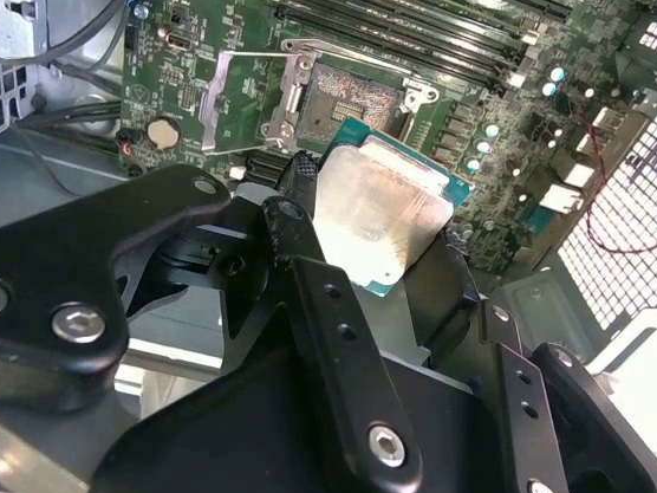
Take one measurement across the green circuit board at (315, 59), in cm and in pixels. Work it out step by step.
Real size ~ 27.3 cm
Edge pixels: (150, 13), (574, 132)
Size in pixels = sqrt((574 - 150)**2 + (132 - 13)**2) = 440 px
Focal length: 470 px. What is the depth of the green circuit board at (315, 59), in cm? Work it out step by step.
Depth = focal length * real size / size in pixels = 470 * 27.3 / 440 = 29.2 cm
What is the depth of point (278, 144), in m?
0.32
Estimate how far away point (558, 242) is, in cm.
32.1
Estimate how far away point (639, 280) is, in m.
0.25
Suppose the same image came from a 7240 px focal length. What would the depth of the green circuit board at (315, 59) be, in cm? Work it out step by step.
Depth = focal length * real size / size in pixels = 7240 * 27.3 / 440 = 449.2 cm
